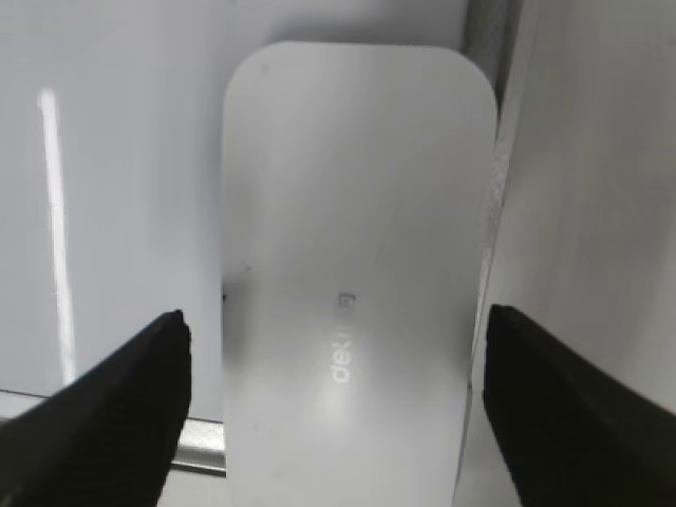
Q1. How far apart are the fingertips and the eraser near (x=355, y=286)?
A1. ~14 mm

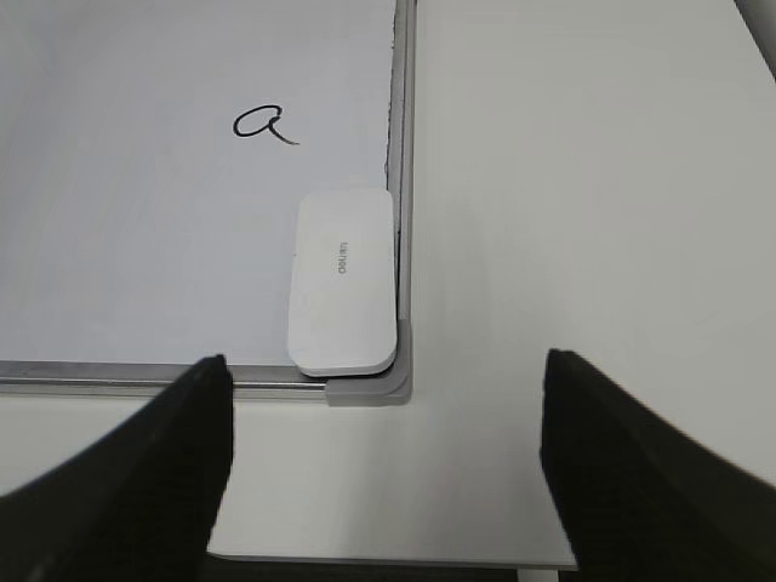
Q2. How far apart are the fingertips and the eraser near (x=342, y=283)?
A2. ~227 mm

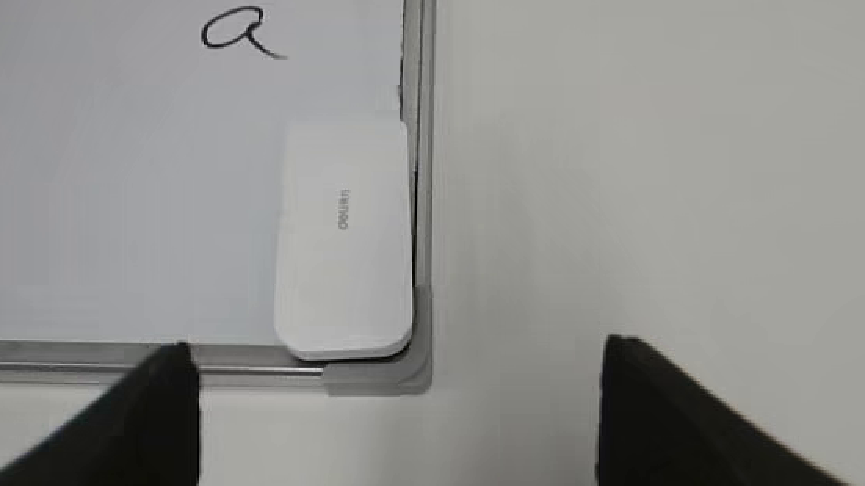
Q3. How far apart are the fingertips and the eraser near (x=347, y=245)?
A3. ~228 mm

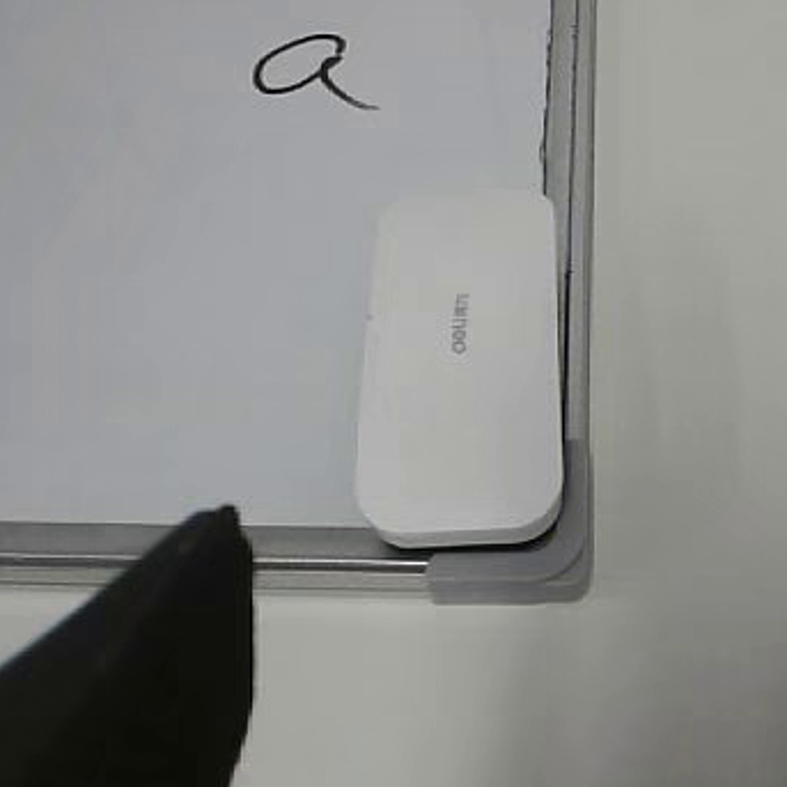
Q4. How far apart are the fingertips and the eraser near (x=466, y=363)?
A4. ~228 mm

